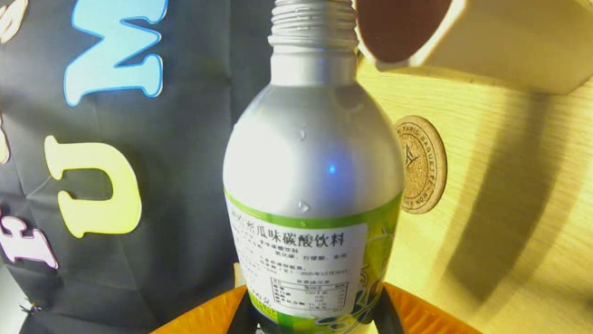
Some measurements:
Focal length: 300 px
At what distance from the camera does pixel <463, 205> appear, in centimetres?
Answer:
18.5
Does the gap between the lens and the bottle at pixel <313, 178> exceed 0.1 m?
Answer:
No
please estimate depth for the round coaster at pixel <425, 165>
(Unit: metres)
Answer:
0.222
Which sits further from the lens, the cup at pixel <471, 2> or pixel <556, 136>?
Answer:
pixel <556, 136>
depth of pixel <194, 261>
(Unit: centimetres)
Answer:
74.9
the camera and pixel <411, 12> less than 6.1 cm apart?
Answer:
No
